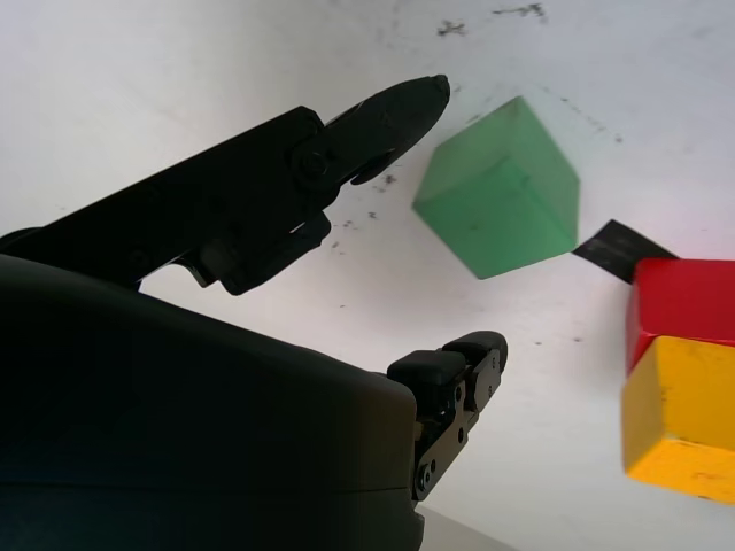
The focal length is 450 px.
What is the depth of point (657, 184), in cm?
19.4
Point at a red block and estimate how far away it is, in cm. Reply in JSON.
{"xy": [682, 299], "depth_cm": 20.3}
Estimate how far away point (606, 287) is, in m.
0.248
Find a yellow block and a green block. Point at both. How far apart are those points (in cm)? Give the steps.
Yellow block: at (680, 387), depth: about 17.5 cm
Green block: at (498, 192), depth: about 16.3 cm
Difference in the image plane: about 10.5 cm
Depth difference = 17.5 - 16.3 = 1.2 cm
Straight-line distance = sqrt(difference in the image plane^2 + depth difference^2) = sqrt(10.5^2 + 1.2^2) = 10.6 cm
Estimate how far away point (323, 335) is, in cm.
38.6
